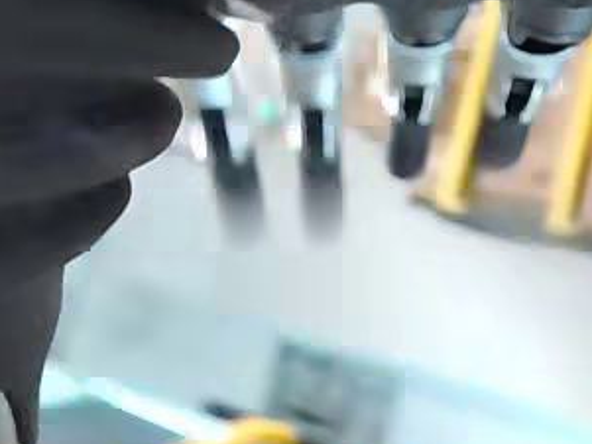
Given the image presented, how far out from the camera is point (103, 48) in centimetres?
6.7

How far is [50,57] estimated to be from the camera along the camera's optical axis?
6.6 cm

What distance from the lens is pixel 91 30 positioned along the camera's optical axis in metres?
0.064

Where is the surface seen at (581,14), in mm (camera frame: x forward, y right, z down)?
(125, 61, -44)

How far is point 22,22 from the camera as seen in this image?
0.197 feet

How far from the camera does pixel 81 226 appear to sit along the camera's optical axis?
0.340 feet

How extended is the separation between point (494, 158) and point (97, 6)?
18.3 cm

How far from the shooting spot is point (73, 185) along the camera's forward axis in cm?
9.0

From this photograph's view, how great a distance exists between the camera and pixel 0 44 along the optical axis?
0.203 ft

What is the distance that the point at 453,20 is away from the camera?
0.160m

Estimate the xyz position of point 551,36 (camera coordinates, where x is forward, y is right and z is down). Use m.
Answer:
(0.135, 0.059, -0.043)

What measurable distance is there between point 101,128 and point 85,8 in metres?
0.026

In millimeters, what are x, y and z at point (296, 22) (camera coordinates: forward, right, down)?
(166, 0, -55)

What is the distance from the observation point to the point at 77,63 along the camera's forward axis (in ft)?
0.225

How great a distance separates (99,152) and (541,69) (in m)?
0.117
